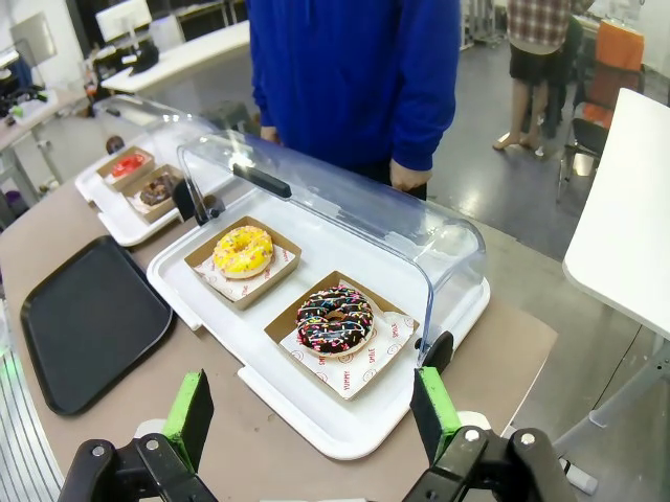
Report the depth value at the yellow donut at pixel (243,251). Roughly is fine. Reply in plain English.

Looks like 0.5m.

From where this photo was taken, how far away is the spot at pixel (561,81)? Roughly is fine. Reply in plain English.

Close to 2.0m.

How far back from the spot at pixel (633,128) is the spot at pixel (458,170) along the optical axis? Roughly is fine. Reply in plain English.

1.5m.

Camera-to-spot at pixel (448,168) range? Roughly is fine. Reply in plain English.

Maybe 2.3m.

Between the spot at pixel (633,128) and the spot at pixel (448,168), how far is it? Roughly is fine. Reply in plain English.

That's roughly 1.6m.

Depth reading at the spot at pixel (564,64)? Roughly is fine. Reply in plain English.

1.9m.

If you measured straight from the spot at pixel (564,64) to the yellow donut at pixel (243,251) with a ruler, what would you get? Roughly is fine. Reply in plain English.

Approximately 2.5m.

